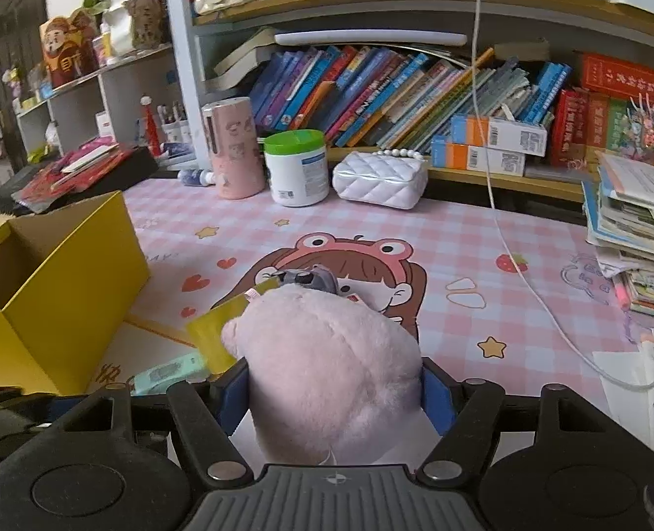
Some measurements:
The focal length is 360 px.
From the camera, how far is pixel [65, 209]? 15.1 in
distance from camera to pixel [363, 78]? 22.3 in
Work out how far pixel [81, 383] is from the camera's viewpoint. 10.8 in
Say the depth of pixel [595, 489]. 1.6 in
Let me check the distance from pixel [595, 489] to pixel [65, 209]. 20.7 in
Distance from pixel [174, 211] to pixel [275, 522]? 24.7 in
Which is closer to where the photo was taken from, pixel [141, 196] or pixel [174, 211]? pixel [174, 211]
